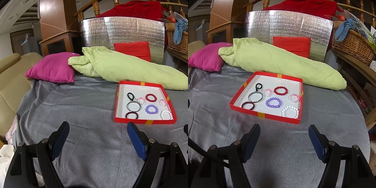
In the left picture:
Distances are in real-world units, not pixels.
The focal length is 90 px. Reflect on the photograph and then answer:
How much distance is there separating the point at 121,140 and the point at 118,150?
0.118 ft

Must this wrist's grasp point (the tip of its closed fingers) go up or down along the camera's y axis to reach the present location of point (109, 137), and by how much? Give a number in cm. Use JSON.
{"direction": "down", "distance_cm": 10.3}

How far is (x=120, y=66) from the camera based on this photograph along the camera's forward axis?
1.534 ft

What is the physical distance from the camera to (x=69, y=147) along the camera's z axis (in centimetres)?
25.8

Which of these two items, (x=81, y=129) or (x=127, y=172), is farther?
(x=81, y=129)

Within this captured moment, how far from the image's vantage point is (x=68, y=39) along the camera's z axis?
80.2 cm

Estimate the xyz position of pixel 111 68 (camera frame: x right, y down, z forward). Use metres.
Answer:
(0.098, -0.145, 0.483)

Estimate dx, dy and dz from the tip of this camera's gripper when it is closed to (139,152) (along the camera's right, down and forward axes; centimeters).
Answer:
(4.1, 1.6, -6.1)

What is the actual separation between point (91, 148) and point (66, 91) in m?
0.411

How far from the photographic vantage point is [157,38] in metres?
0.672

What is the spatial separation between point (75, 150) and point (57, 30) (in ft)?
3.584

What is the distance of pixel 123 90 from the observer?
469mm

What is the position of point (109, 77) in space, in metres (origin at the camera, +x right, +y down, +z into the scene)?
(0.093, -0.097, 0.516)

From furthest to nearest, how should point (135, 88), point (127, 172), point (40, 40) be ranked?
point (40, 40), point (135, 88), point (127, 172)

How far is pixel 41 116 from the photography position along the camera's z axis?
1.326 ft

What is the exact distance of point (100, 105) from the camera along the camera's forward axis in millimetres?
409

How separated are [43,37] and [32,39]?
3.637m

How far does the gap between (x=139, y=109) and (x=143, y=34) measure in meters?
0.927

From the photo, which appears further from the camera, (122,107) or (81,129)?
(122,107)

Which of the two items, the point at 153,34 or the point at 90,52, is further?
the point at 153,34

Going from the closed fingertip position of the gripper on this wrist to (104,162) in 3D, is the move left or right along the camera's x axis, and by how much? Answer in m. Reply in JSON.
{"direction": "right", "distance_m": 0.023}

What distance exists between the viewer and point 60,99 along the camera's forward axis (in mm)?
507

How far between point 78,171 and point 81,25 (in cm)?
126.9

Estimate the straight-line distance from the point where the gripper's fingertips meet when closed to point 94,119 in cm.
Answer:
22.7

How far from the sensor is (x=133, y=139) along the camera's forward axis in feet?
0.287

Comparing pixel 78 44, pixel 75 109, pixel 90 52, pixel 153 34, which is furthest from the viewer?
pixel 78 44

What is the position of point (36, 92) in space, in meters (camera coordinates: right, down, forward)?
(-0.426, -0.015, 0.554)
